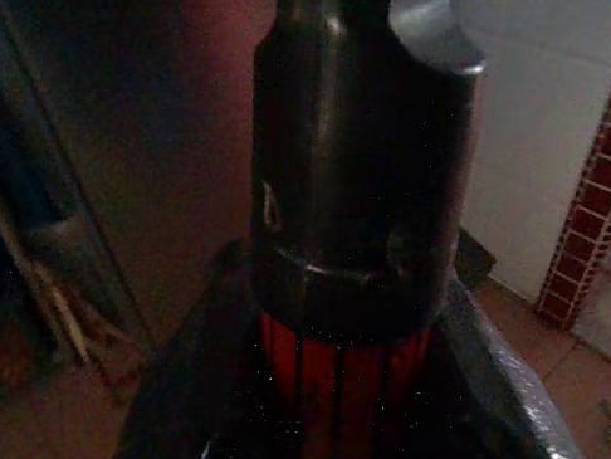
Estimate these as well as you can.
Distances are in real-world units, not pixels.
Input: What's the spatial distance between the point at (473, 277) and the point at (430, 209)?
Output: 108.0 centimetres.
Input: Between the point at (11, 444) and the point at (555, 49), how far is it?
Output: 109.4 centimetres.
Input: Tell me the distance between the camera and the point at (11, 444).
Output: 88.9 centimetres.
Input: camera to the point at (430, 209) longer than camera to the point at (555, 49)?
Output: No.
